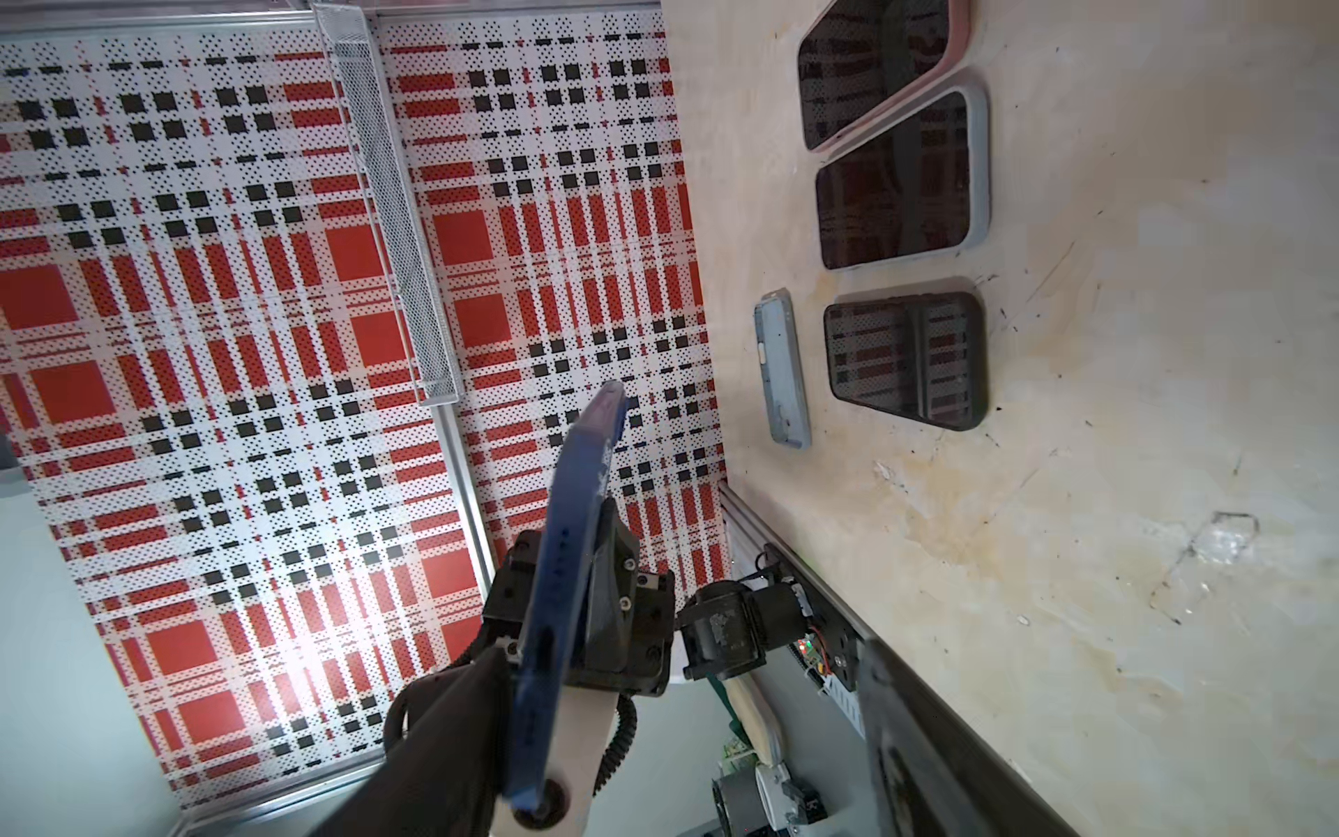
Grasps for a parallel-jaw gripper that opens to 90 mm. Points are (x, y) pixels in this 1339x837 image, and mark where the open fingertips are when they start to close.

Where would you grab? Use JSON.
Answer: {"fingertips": [[888, 285], [899, 422]]}

